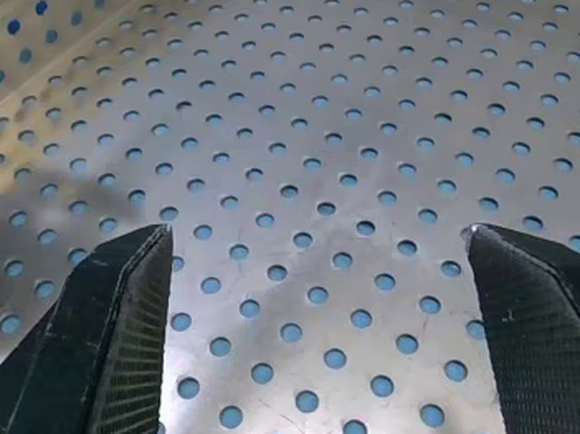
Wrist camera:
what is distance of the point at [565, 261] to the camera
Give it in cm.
8.4 cm
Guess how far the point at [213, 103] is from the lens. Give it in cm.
26.3 cm
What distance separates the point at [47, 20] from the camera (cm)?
26.8 cm
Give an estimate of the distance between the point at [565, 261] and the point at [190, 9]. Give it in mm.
254 mm
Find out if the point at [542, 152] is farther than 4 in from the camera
Yes
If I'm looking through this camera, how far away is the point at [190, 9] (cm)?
30.1 cm
